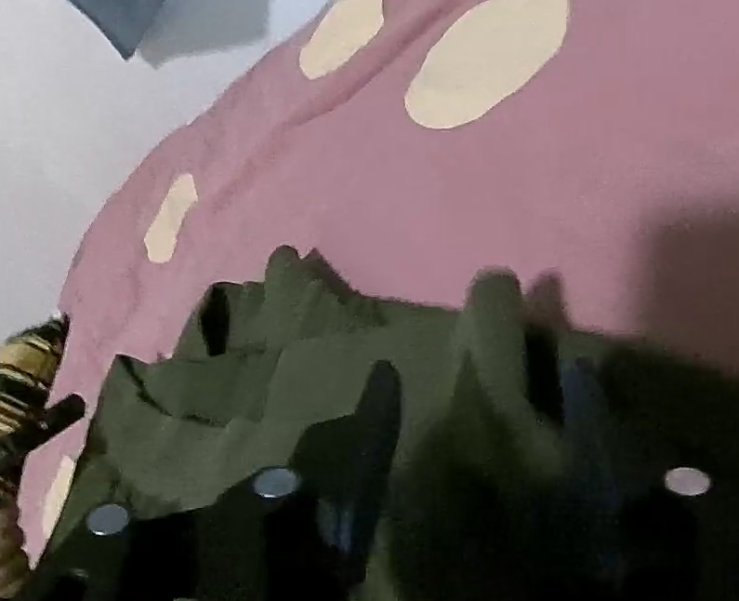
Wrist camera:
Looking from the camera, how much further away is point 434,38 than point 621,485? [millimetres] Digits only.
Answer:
246
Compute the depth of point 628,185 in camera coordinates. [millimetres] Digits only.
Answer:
179
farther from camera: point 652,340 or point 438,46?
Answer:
point 438,46
